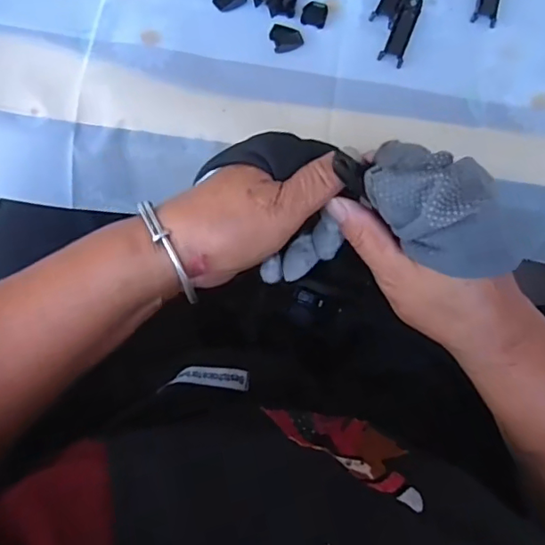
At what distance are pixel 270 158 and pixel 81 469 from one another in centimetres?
16.7

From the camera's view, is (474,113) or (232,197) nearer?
(232,197)

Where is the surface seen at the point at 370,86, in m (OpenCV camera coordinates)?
(0.071, -0.138, 0.391)

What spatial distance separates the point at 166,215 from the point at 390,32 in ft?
0.791

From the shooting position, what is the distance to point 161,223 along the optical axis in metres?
0.270

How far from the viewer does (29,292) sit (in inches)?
10.54

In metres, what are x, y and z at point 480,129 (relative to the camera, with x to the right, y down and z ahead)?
(0.149, -0.105, 0.388)

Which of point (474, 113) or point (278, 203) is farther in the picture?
point (474, 113)

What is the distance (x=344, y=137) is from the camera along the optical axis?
38.5 centimetres

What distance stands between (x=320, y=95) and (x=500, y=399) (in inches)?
9.11

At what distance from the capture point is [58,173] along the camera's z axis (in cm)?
39.0

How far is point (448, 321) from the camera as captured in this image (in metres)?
0.283

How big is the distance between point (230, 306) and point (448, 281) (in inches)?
13.39

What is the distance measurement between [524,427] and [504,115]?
8.66 inches

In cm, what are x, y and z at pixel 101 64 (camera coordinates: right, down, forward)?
(-12.3, -15.2, 38.1)

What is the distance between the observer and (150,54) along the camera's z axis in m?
0.383

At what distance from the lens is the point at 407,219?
26.6cm

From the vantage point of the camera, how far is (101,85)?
1.245 ft

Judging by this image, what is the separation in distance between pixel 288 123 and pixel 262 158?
0.378ft

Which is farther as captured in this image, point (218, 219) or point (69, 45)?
point (69, 45)

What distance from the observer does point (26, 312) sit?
0.872 feet
